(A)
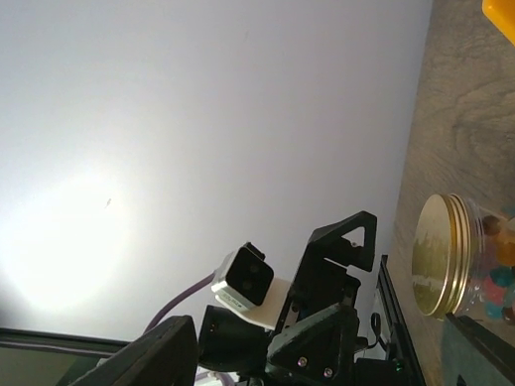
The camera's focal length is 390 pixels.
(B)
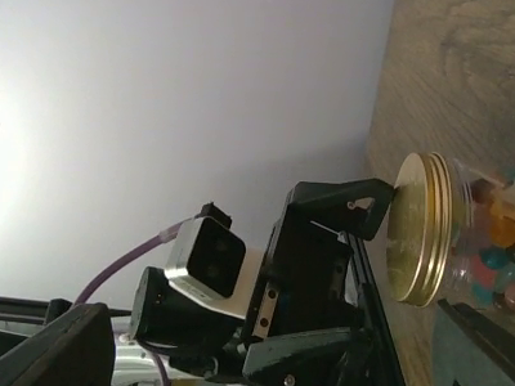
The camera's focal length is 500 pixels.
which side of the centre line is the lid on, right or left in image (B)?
right
